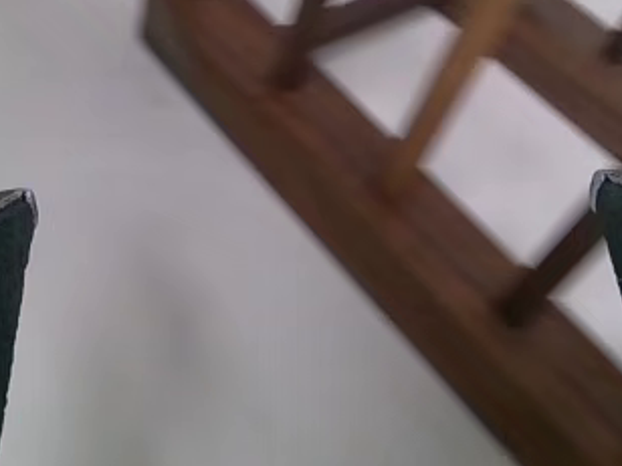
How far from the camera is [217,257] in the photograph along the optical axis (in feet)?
0.59

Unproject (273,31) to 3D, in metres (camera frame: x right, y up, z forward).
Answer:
(-0.010, 0.053, 0.205)

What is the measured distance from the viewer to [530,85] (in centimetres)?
24.8

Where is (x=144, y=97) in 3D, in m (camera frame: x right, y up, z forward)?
(-0.043, 0.035, 0.202)

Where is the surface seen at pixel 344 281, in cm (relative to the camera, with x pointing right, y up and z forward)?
(0.7, -1.1, 18.6)

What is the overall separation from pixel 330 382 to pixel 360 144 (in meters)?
0.06

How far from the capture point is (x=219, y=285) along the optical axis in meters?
0.17

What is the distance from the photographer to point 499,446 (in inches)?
6.80

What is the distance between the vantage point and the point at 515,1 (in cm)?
14.5

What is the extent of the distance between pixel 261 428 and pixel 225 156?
71 mm

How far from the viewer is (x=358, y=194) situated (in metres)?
0.18

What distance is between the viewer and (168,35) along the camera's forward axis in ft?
0.67

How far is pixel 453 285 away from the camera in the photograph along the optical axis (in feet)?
0.57

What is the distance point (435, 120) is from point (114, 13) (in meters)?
0.10

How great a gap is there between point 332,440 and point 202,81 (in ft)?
0.31

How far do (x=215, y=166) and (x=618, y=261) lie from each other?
113 millimetres

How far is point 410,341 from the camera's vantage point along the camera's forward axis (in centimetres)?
18.2
